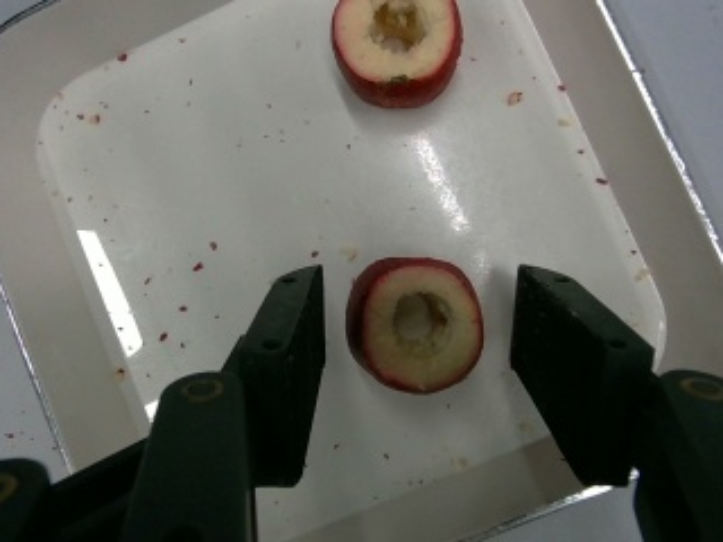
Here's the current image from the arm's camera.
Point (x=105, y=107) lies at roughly 13.2 cm from the camera.
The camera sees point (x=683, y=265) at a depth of 10.5 cm.
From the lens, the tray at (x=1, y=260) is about 11.7 cm away.
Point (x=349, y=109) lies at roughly 12.4 cm from the camera.
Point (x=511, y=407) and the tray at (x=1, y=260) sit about 12.6 cm from each other.
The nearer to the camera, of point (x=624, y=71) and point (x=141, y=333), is point (x=624, y=71).
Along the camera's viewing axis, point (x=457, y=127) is 12.0 cm out.
